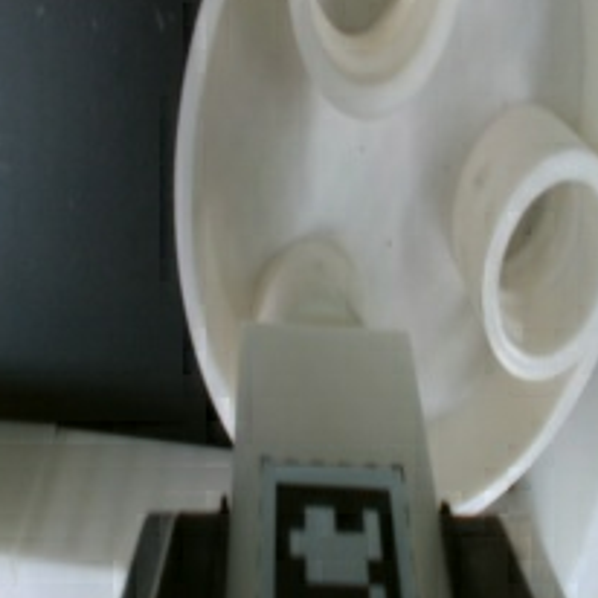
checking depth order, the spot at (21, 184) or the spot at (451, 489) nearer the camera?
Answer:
the spot at (21, 184)
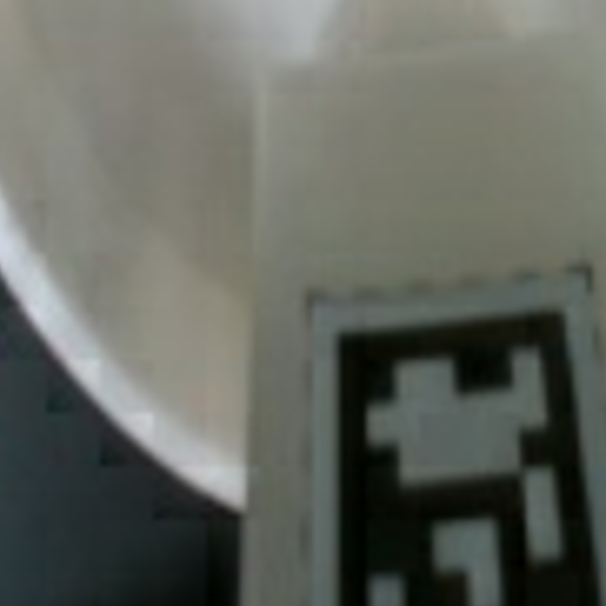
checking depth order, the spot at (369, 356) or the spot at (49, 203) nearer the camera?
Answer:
the spot at (369, 356)
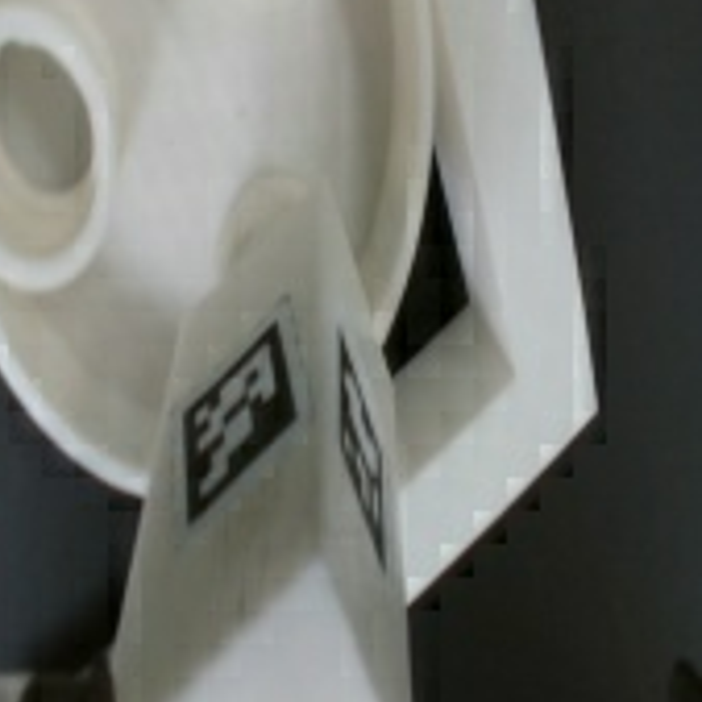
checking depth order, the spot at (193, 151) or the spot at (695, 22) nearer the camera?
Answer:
the spot at (193, 151)
